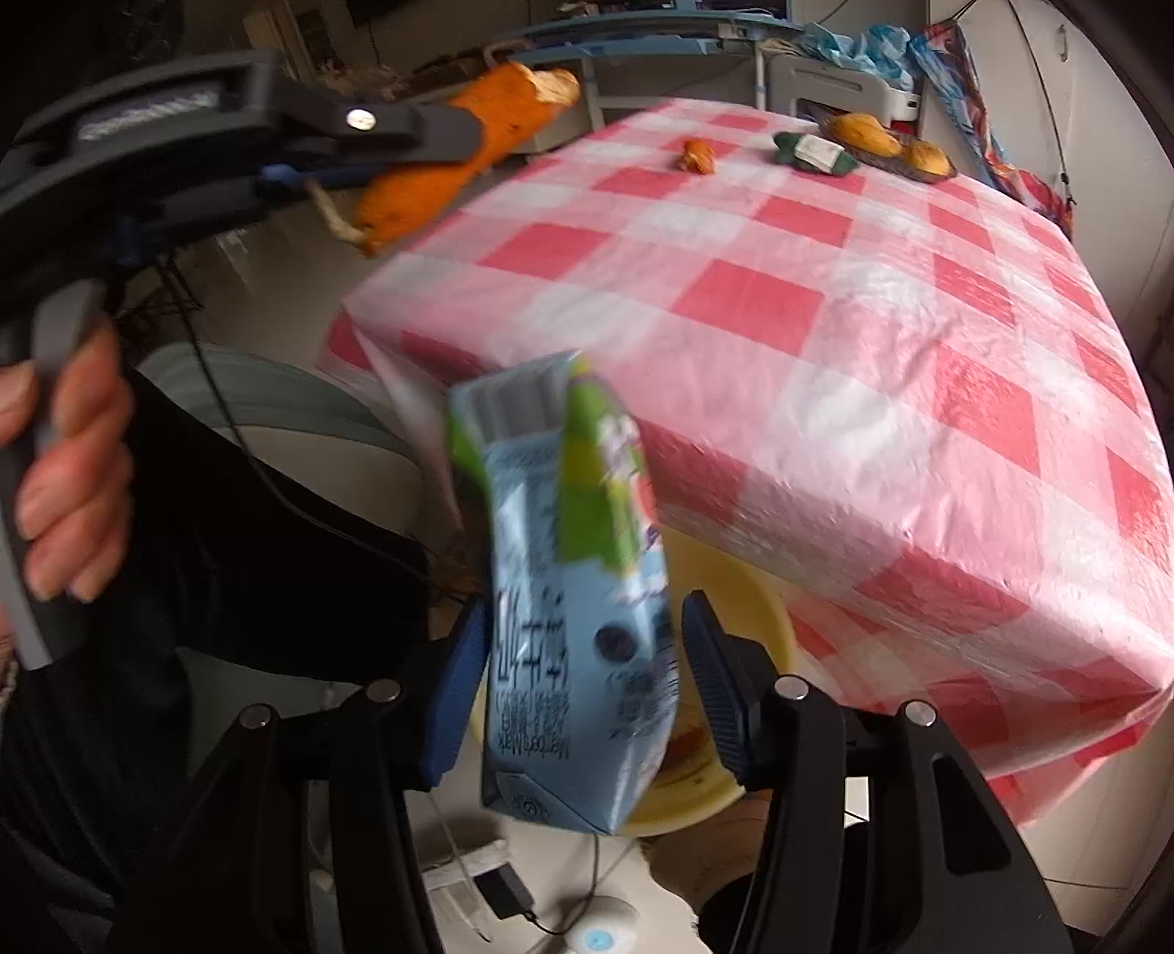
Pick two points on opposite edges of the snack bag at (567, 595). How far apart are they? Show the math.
True size ≈ 4.1 cm
Edge pixels: (494, 602), (666, 586)
Size in pixels = √((666 - 494)² + (602 - 586)²) = 173 px
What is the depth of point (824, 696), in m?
0.069
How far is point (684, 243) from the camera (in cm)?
19.8
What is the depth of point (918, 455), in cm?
11.9
